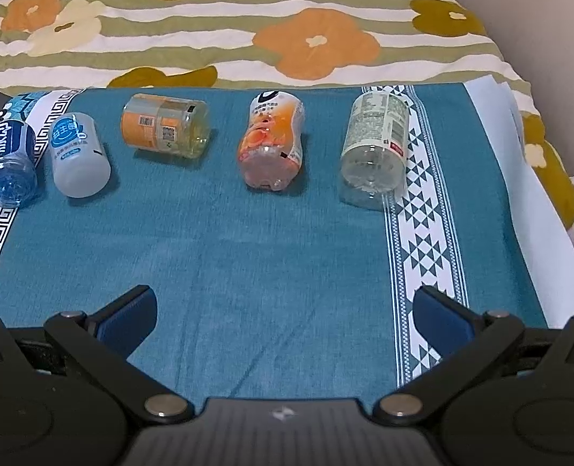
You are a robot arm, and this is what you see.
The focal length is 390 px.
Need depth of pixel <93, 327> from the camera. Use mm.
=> ~95 mm
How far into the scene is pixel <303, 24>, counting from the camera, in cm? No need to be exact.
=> ~88 cm
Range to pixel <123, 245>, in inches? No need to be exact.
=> ~14 in
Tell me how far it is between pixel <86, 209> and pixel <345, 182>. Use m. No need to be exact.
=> ~0.27 m
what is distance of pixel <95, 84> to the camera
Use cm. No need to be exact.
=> ~79 cm
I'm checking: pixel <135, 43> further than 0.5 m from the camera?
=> yes
